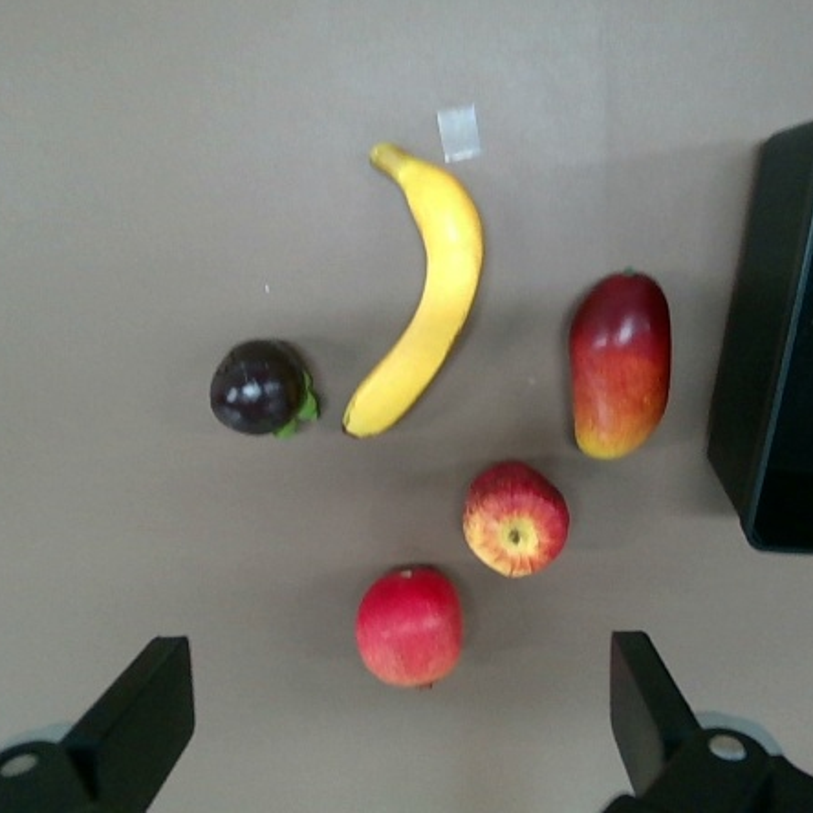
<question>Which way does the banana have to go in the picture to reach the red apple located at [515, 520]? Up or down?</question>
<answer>Down.</answer>
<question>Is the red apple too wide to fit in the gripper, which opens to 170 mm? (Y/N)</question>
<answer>N.</answer>
